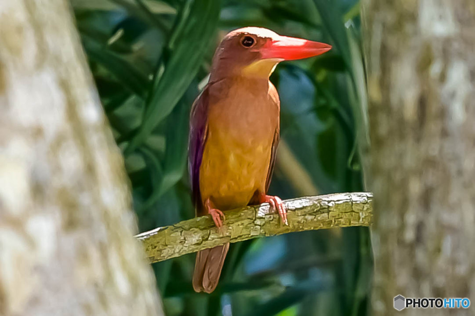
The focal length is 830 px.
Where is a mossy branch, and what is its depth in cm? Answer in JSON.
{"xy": [259, 224], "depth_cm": 64.2}
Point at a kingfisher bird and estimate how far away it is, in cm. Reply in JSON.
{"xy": [237, 133], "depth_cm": 65.7}
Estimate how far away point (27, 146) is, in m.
0.311
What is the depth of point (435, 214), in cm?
33.2
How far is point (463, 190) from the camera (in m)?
0.331
